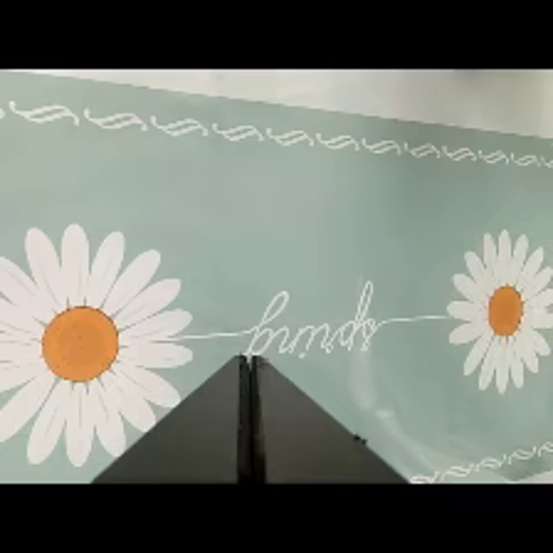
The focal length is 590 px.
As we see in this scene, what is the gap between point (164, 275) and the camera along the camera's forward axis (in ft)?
1.047

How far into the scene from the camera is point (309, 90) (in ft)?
1.174

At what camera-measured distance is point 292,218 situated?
35.7cm

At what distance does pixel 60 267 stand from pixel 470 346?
29.4 centimetres

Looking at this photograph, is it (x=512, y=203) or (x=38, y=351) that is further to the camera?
(x=512, y=203)

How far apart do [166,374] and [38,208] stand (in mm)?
108

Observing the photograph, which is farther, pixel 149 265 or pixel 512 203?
pixel 512 203

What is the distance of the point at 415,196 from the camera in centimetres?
40.2

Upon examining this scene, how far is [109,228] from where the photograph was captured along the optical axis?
0.998 ft

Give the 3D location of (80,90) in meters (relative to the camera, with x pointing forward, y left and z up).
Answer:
(0.294, 0.088, 0.097)

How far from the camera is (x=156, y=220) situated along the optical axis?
1.036 ft

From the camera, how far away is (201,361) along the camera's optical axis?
332mm

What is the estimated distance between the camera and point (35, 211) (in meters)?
0.287

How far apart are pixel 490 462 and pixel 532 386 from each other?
0.071 meters

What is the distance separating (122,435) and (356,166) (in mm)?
215

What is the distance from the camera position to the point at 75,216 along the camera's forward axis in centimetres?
29.6

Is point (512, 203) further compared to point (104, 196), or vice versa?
point (512, 203)

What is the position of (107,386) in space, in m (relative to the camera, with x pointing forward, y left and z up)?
(0.307, 0.078, -0.052)

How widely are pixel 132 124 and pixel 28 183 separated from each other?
6.1 cm

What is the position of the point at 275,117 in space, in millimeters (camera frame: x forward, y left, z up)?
(348, -10, 99)

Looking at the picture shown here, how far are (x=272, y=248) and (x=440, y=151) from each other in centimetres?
15.0
